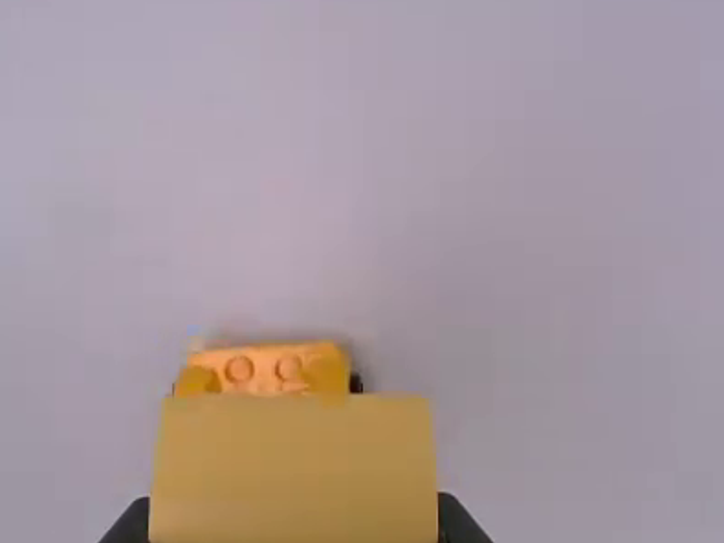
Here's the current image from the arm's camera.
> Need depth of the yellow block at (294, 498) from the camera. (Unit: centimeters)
7.9cm
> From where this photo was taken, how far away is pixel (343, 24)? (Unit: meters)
0.243m
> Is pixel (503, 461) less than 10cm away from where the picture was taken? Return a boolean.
False
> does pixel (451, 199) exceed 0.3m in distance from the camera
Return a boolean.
False
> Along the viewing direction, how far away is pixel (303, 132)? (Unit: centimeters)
24.5cm
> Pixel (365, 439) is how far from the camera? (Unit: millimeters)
83mm
